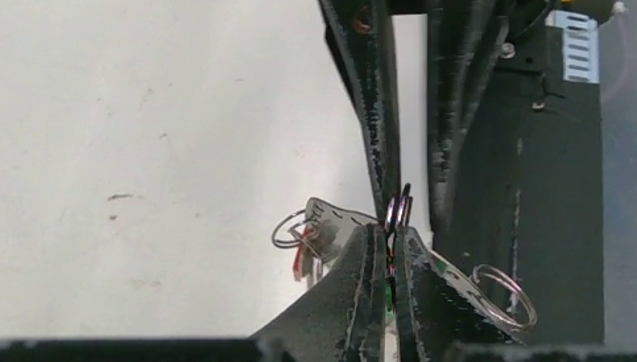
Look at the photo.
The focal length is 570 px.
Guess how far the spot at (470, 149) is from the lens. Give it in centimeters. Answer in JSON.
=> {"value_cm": 44.4}
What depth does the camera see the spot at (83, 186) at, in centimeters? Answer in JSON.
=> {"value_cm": 44.9}
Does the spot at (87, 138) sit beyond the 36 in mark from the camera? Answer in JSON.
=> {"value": false}
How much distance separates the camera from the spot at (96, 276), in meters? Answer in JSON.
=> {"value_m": 0.423}
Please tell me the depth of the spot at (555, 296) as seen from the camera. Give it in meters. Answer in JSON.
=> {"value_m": 0.395}
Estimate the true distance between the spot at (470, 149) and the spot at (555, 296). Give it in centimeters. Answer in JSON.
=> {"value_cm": 12.9}
